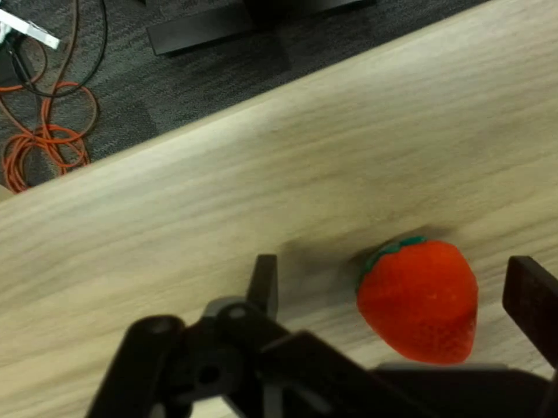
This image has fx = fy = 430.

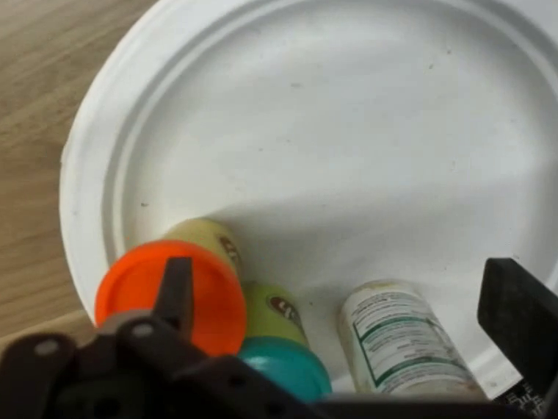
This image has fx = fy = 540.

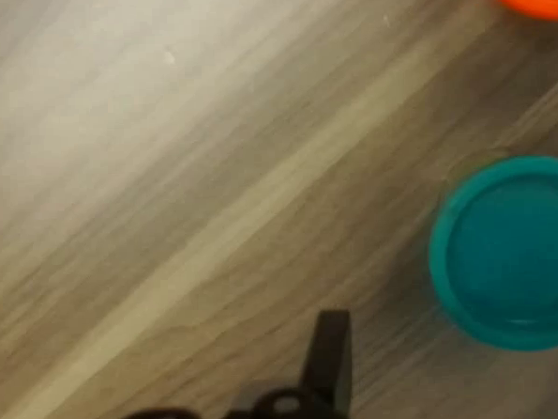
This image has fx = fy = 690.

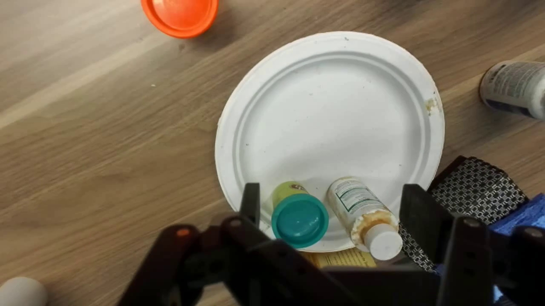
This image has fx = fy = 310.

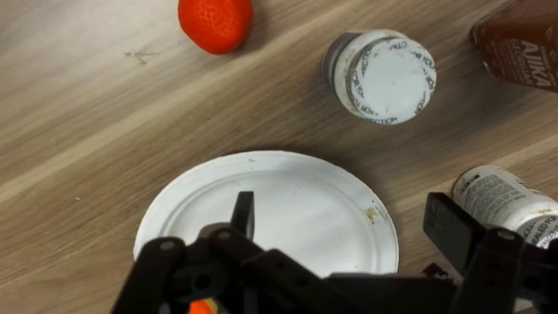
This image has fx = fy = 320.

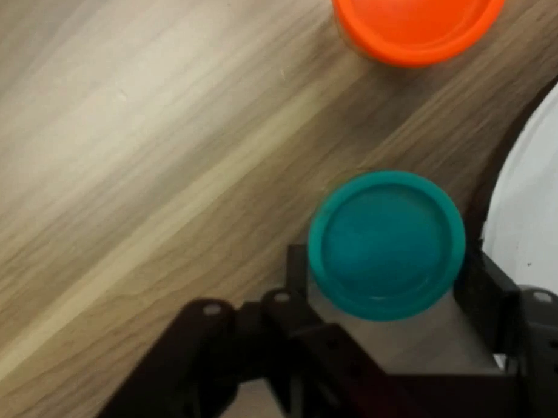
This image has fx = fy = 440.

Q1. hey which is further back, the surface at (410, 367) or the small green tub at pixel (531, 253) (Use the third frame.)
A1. The surface at (410, 367).

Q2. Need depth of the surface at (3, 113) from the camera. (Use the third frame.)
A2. 230 millimetres.

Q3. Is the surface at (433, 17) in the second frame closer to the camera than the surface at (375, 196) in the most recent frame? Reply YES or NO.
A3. NO.

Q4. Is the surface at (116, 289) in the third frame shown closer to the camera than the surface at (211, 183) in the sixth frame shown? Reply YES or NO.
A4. NO.

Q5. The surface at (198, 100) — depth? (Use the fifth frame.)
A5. 235 millimetres.

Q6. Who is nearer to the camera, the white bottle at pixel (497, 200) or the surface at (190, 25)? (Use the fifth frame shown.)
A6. The surface at (190, 25).

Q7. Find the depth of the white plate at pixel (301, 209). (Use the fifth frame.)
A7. 267 millimetres.

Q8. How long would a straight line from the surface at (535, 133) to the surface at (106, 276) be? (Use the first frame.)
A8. 191 millimetres.

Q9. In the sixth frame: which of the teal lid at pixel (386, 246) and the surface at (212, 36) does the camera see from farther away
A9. The surface at (212, 36).

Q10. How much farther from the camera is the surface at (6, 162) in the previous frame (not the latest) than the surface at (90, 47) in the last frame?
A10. 71 millimetres.

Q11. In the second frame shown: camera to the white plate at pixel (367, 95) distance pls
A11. 207 millimetres.

